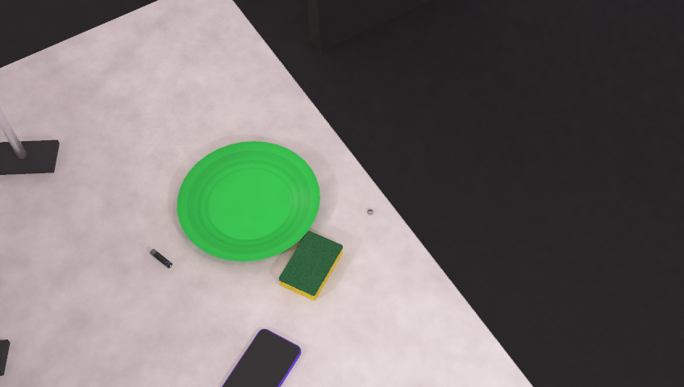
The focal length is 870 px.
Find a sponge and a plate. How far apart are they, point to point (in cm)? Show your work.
Sponge: at (310, 265), depth ≈ 141.9 cm
Plate: at (248, 201), depth ≈ 151.6 cm
Difference across the image ≈ 15.3 cm
Depth difference = 151.6 - 141.9 = 9.7 cm
Straight-line distance = √(difference across the image² + depth difference²) = √(15.3² + 9.7²) = 18.1 cm
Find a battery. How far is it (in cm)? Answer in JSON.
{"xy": [161, 258], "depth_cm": 145.0}
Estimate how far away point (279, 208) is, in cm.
150.6
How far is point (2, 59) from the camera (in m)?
2.743
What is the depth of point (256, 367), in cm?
134.2
